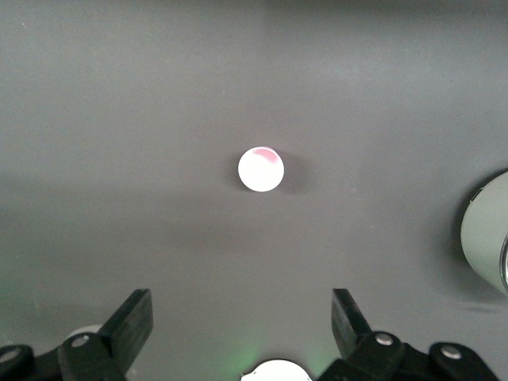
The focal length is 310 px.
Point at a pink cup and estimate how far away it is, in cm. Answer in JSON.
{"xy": [260, 169], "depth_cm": 56.2}
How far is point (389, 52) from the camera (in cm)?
52.9
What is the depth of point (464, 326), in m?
0.65
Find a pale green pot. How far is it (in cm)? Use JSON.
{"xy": [483, 237], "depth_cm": 51.1}
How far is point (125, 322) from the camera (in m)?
0.12
